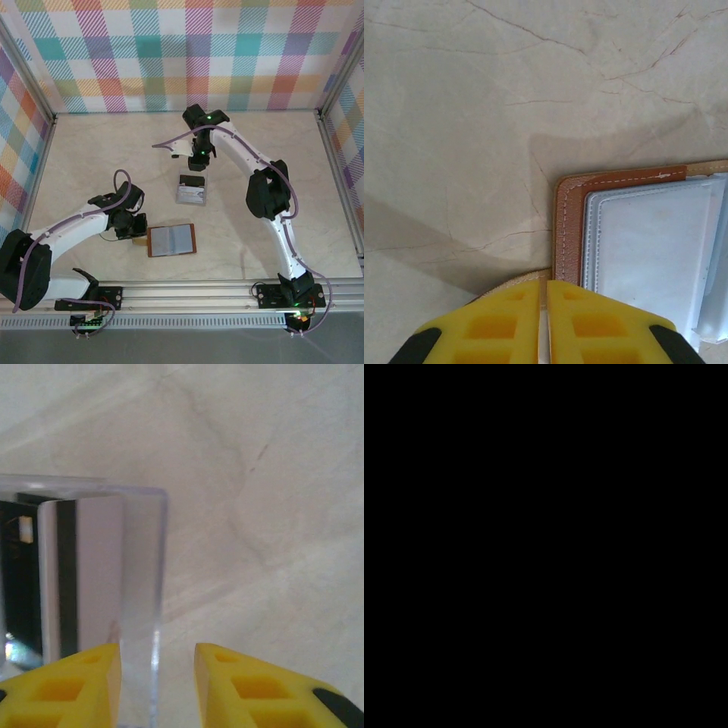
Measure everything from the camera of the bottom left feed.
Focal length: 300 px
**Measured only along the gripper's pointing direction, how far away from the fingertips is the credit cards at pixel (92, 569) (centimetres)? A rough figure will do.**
4 centimetres

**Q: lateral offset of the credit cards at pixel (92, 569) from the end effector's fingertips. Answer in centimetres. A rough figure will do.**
3 centimetres left

